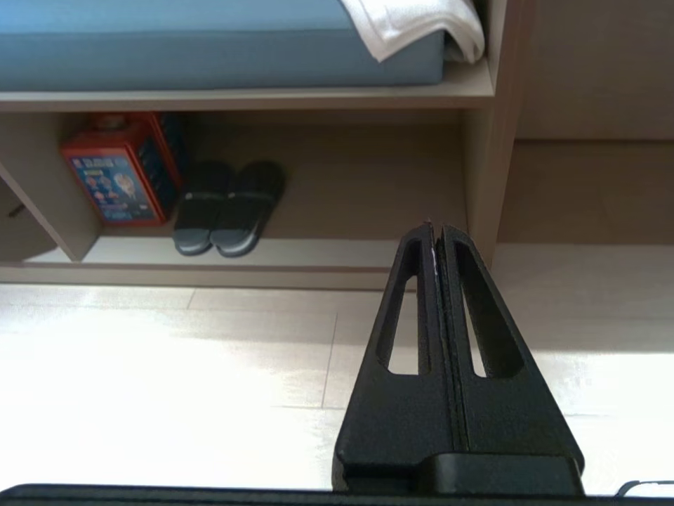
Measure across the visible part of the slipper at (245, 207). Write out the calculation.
Physical span ≈ 9.9 cm
Opposite edges: (227, 198), (268, 219)
Span in pixels = √((268 - 227)² + (219 - 198)²) = 46 px
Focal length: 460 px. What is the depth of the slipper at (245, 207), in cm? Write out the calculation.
Distance = focal length × physical span / span in pixels = 460 × 9.9 / 46 = 99.0 cm
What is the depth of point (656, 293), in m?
0.903
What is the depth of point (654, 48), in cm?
105.5
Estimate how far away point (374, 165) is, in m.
1.082
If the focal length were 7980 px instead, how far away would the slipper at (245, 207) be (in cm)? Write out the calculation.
Distance = focal length × physical span / span in pixels = 7980 × 9.9 / 46 = 1717.4 cm
